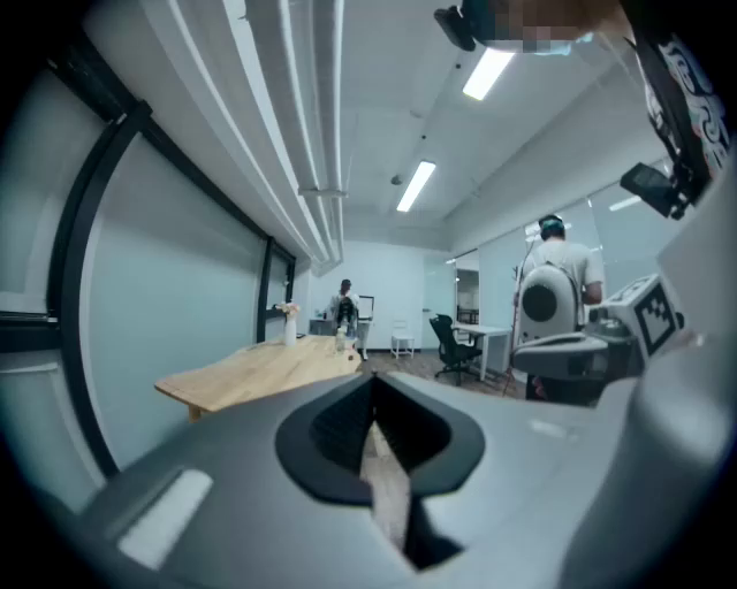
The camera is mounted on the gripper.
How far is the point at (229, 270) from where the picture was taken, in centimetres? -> 126.3 cm
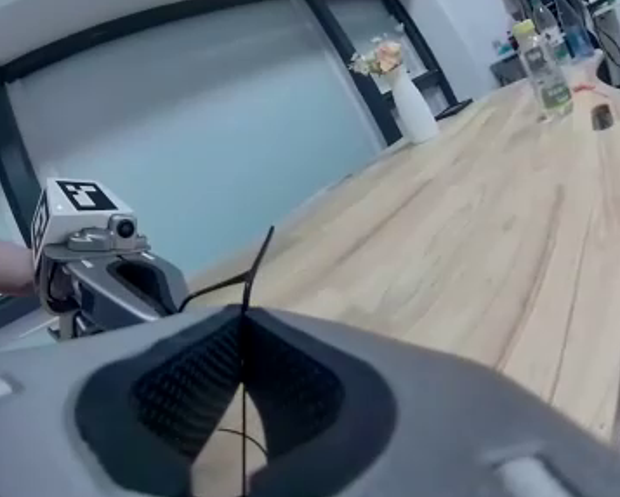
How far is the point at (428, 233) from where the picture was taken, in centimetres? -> 33.0 cm
